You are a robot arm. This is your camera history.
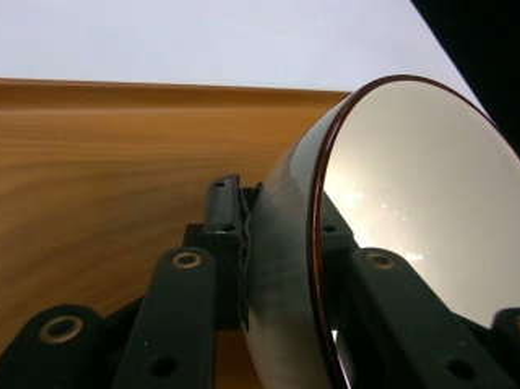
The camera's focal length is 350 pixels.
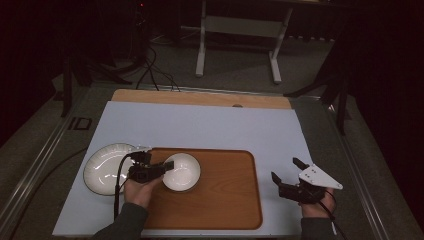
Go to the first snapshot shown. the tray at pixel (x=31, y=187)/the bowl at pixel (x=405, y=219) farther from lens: the bowl
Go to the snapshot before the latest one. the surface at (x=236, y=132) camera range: 21.1 cm
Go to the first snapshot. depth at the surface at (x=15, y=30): 16.0 cm
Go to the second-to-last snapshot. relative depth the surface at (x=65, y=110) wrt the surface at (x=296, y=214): 7.1 cm
